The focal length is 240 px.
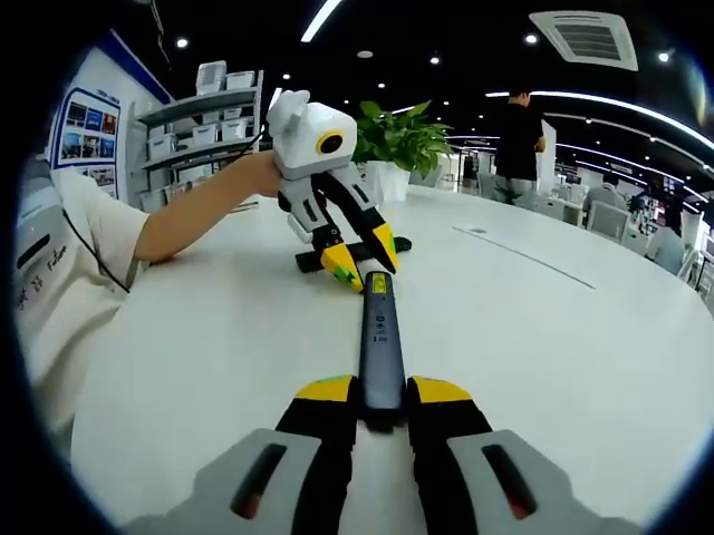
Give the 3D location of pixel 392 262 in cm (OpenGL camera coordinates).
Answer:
(1.5, 1.0, -22.3)

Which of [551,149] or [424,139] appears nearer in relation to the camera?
[424,139]

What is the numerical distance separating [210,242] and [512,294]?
0.490 metres

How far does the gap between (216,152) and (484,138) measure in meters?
5.613

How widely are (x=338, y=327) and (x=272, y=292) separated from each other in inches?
3.41

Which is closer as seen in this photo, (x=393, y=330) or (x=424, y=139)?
(x=393, y=330)

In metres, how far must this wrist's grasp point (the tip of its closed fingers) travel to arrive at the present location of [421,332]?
0.045

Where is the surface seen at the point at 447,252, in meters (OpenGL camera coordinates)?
(0.100, 0.029, -0.316)

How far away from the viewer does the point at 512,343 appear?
0.487ft

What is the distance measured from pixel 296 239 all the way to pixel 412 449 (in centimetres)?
34.0

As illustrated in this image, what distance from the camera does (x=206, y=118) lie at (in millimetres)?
2204

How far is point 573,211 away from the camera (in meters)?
2.168

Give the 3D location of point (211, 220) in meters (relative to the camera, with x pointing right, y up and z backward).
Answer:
(-0.230, 0.074, -0.263)

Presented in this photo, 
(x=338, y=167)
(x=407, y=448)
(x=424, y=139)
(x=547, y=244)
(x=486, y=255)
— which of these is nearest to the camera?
(x=407, y=448)

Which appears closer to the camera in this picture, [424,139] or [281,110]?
[281,110]

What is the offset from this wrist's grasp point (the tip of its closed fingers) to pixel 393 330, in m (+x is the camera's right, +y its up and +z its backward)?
(0.000, 0.018, -0.021)

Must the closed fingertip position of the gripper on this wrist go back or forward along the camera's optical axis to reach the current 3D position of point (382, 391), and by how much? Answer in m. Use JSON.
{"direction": "back", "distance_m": 0.019}

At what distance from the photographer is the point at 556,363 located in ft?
0.403

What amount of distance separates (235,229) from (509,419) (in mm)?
543

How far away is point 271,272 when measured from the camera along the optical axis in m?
0.251

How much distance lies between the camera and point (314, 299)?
0.671ft

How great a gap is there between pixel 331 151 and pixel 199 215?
214 mm

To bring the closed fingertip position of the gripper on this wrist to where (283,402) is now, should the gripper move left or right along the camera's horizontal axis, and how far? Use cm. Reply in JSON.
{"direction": "left", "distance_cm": 6.2}

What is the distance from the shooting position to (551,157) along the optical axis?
3.672 m

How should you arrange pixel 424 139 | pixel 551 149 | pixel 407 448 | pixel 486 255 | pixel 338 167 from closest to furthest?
pixel 407 448 < pixel 338 167 < pixel 486 255 < pixel 424 139 < pixel 551 149

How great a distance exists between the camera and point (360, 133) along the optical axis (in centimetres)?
62.4

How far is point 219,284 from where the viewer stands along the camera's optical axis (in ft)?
0.727
